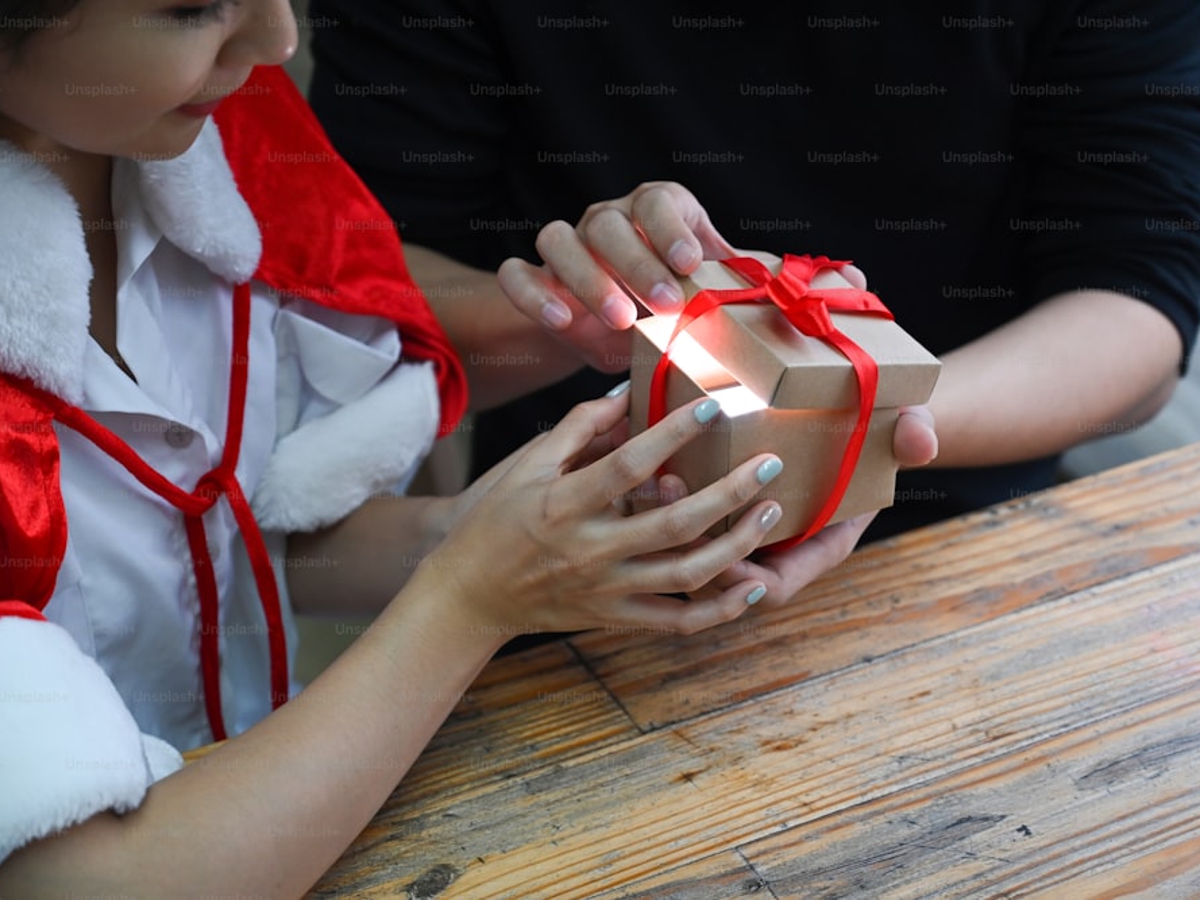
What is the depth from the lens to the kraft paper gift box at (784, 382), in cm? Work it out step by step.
Edges: (629, 384), (936, 384)
Physical span across the view ≈ 21.3 cm
Span in pixels = 936 - 629 = 307 px
Focal length ≈ 1280 px
Depth = focal length · physical span / span in pixels = 1280 · 21.3 / 307 = 88.8 cm
